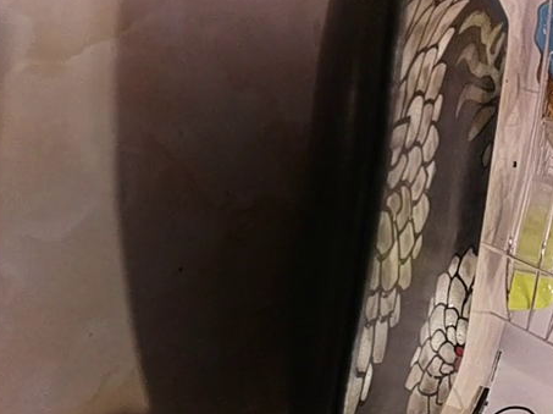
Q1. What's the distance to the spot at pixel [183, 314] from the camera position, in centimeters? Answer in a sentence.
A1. The estimated depth of the spot at pixel [183, 314] from the camera is 8.3 cm.

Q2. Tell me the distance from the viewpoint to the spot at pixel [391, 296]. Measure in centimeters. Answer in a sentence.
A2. From where the picture was taken, the spot at pixel [391, 296] is about 13.4 cm away.

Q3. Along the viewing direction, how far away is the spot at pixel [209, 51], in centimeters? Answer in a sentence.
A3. The spot at pixel [209, 51] is at a depth of 7.6 cm.

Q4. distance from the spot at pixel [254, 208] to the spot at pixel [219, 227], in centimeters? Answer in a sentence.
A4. The vector from the spot at pixel [254, 208] to the spot at pixel [219, 227] has a length of 1.1 cm.

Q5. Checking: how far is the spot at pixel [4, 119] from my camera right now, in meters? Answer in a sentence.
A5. The estimated depth of the spot at pixel [4, 119] from the camera is 0.050 m.

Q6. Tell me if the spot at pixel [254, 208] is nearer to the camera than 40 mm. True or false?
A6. False

